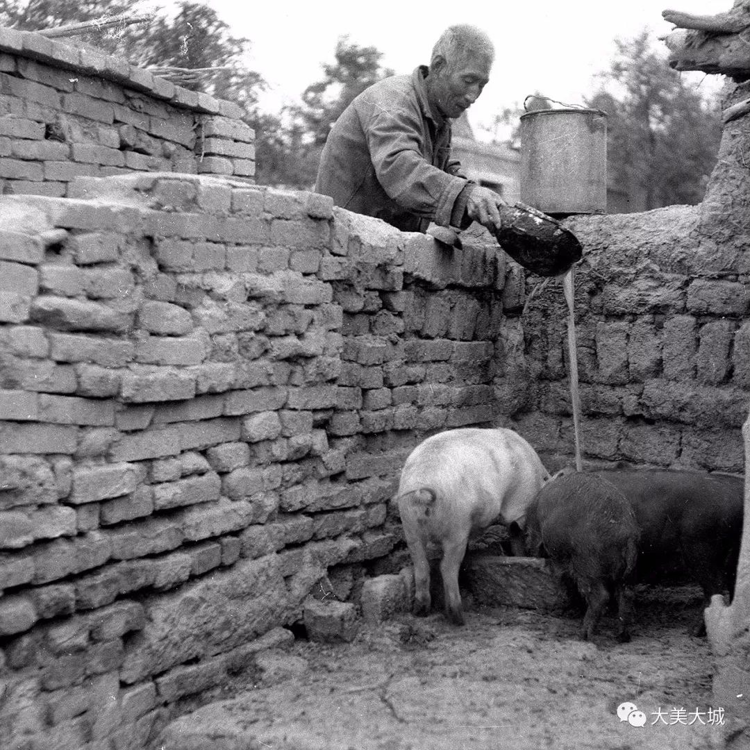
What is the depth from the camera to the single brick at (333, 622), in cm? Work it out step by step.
Edge pixels: (302, 621), (357, 621)
True size across the view ≈ 24.6 cm
Apparent size = 357 − 302 = 55 px
Focal length ≈ 1020 px
Depth = focal length × true size ÷ apparent size = 1020 × 24.6 ÷ 55 = 456.2 cm
